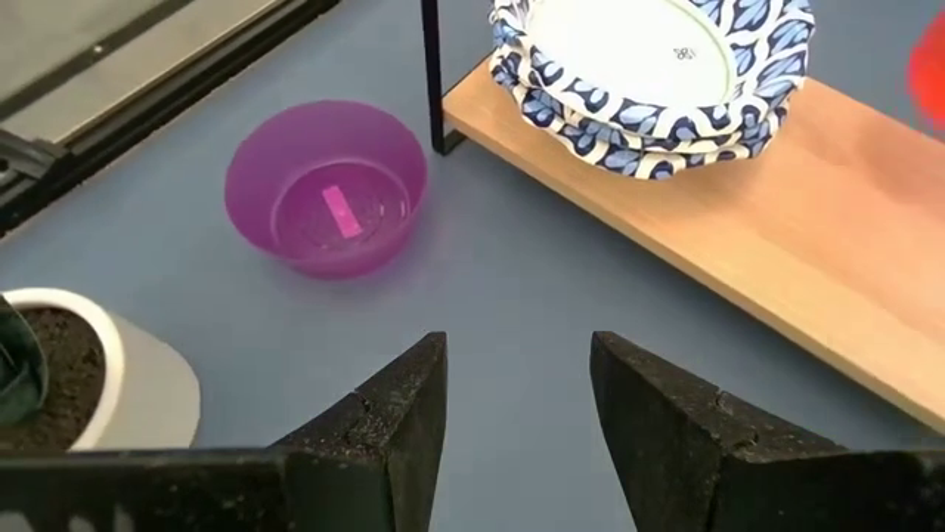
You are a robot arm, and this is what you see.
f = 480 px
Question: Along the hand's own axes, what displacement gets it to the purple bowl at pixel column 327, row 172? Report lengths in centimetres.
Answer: Left by 12.0cm, up by 0.5cm, forward by 25.4cm.

